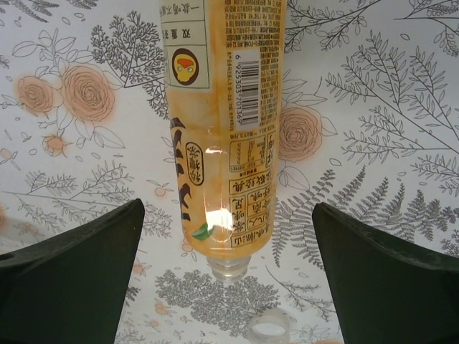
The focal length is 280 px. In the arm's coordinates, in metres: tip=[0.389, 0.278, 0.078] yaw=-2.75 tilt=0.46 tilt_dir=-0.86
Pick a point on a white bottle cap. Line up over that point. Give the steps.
White bottle cap: at (268, 327)
Spot straight below the gripper: (228, 205)
Error right in the image ≈ 0.029 m
Error up in the image ≈ -0.178 m
Image right, in the arm's axes = (cos(yaw), sin(yaw)) = (cos(-2.75), sin(-2.75)) = (-0.924, -0.382)
Image up, in the arm's axes = (-sin(yaw), cos(yaw)) = (0.382, -0.924)
Move = error right * image right + error up * image up = 0.029 * (-0.924, -0.382) + (-0.178) * (0.382, -0.924) = (-0.095, 0.153) m
Goal = tip + move = (0.389, 0.278) + (-0.095, 0.153) = (0.294, 0.431) m
Length of the move = sqrt((-0.095)^2 + 0.153^2) = 0.180 m
Lined up already (within 0.02 m)? 0.180 >= 0.02, so no
